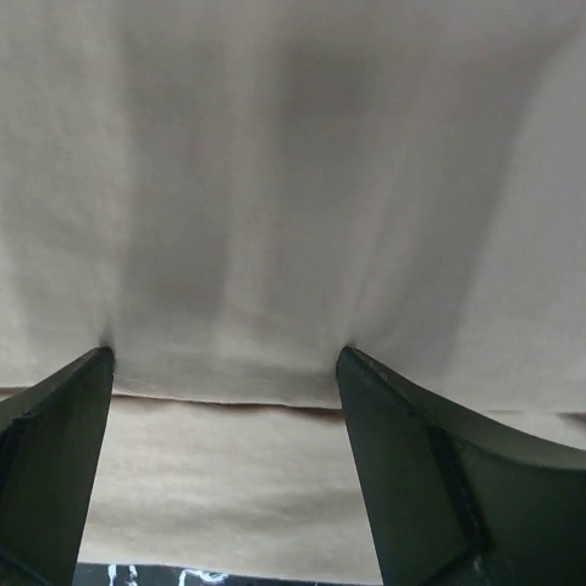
Measured at the fingertips, my distance to the tan cloth at pixel column 228, row 488 is 65 millimetres.
